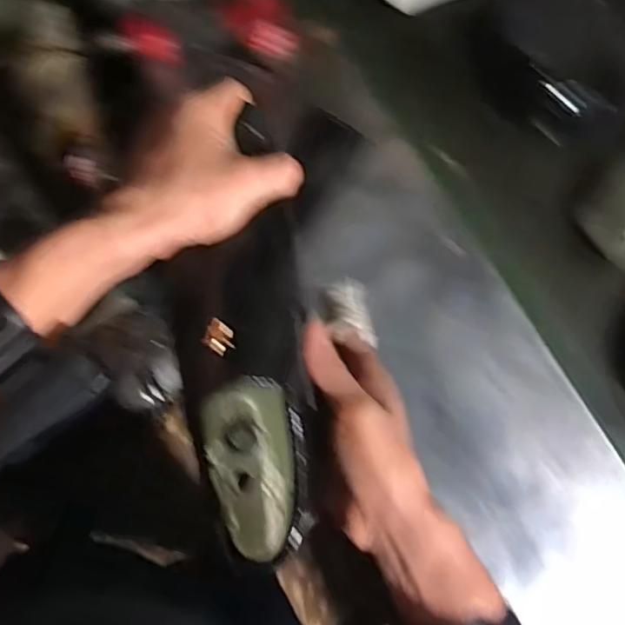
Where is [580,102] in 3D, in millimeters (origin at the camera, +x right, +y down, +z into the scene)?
(315, -250, 700)

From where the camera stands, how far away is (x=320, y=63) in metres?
0.68

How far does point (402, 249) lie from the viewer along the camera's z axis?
2.239 feet

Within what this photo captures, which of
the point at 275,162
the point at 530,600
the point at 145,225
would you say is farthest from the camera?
the point at 530,600

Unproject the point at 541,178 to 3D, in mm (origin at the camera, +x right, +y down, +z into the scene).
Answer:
(278, -165, 728)

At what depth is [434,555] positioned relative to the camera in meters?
0.36

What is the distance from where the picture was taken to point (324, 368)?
370 mm

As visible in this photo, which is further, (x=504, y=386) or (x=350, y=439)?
(x=504, y=386)

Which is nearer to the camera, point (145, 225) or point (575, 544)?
point (145, 225)

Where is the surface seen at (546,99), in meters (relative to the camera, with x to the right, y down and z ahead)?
(0.277, -0.255, 0.702)

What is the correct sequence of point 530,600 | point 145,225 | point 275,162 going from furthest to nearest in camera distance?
point 530,600, point 275,162, point 145,225

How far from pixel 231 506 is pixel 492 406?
392mm

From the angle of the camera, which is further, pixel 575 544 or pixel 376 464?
pixel 575 544

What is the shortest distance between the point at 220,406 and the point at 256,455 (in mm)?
35

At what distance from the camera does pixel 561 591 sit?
638 millimetres

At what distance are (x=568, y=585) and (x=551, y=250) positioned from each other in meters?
0.36

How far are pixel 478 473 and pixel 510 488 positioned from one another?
0.113 ft

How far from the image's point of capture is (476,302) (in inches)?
26.31

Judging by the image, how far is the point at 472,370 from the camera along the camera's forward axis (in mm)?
656

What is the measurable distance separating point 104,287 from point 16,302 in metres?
0.05

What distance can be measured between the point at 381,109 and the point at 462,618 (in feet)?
1.75

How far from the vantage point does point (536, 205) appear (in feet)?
2.41

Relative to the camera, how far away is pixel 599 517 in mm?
642
